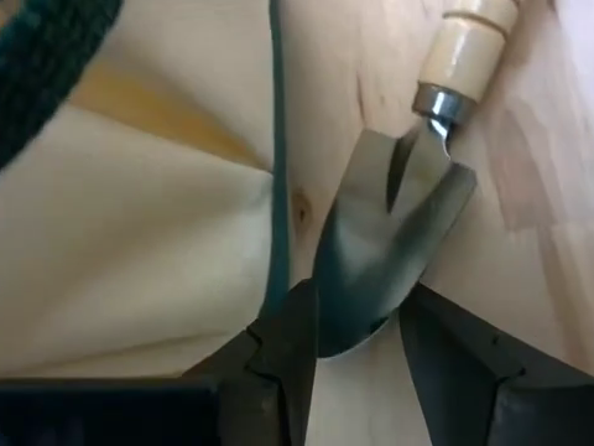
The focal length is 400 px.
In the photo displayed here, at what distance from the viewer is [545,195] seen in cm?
8.6

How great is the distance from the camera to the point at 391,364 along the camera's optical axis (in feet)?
0.338

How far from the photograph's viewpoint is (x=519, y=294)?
0.086 meters

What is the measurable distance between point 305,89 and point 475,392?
4.19 inches

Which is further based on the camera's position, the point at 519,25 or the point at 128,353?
the point at 128,353

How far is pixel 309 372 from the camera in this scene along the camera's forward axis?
0.288 feet

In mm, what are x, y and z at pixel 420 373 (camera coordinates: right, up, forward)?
(27, -33, 87)

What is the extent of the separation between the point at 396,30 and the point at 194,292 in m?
0.102

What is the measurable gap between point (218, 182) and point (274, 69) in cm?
4.5

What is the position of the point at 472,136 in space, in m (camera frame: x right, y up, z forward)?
(0.044, 0.022, 0.098)

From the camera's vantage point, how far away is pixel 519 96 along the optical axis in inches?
3.64

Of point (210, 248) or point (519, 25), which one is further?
point (210, 248)

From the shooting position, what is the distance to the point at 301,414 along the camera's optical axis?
0.079m

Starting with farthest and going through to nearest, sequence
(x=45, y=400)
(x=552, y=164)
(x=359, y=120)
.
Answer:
(x=359, y=120) → (x=552, y=164) → (x=45, y=400)

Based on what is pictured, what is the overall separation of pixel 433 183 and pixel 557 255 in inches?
1.24

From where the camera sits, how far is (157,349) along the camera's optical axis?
0.444 ft

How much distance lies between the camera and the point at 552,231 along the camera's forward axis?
0.276 feet

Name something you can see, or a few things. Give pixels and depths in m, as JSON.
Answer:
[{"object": "wooden-handled metal trowel", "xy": [401, 232], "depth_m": 0.099}]
